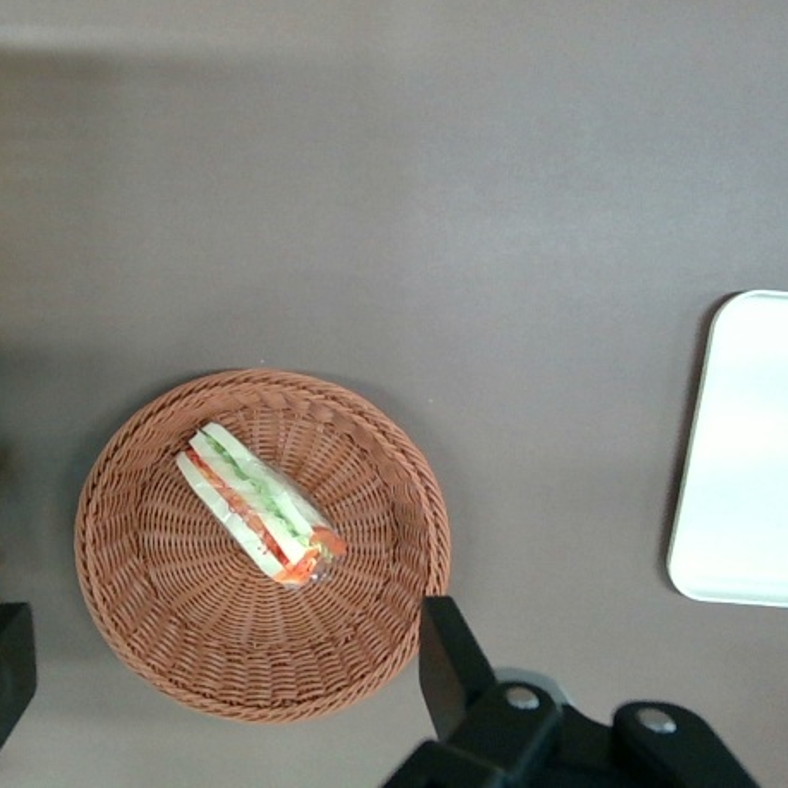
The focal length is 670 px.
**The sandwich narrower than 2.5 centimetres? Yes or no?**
no

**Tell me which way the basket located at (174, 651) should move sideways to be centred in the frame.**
right

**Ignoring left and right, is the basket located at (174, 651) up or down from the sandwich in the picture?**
down

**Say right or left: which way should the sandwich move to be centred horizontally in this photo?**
right

